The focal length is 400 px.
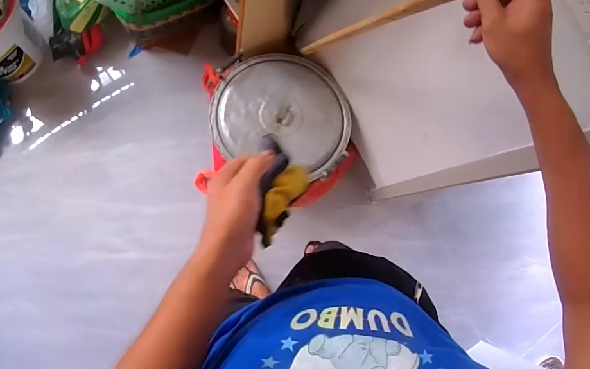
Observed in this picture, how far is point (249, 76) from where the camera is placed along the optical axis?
1200 millimetres

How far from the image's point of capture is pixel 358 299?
1.311 ft

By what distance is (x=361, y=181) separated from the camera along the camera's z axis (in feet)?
4.811

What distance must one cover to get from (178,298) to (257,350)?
0.096m

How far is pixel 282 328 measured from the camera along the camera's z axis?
14.78 inches

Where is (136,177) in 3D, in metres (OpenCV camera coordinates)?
(-0.560, -0.034, 1.332)

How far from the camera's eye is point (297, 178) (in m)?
0.505

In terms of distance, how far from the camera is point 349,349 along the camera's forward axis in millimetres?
323

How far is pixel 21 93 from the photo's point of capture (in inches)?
48.91

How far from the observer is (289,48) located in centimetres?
134.9

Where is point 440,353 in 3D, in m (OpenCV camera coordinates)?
(0.138, 0.149, 0.322)

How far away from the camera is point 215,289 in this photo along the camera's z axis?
382 mm

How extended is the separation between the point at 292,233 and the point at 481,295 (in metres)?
0.883

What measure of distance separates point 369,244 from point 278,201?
1.037 metres

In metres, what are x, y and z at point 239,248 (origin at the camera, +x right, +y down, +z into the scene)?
(-0.056, 0.065, 0.399)

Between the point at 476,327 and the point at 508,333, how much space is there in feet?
0.727
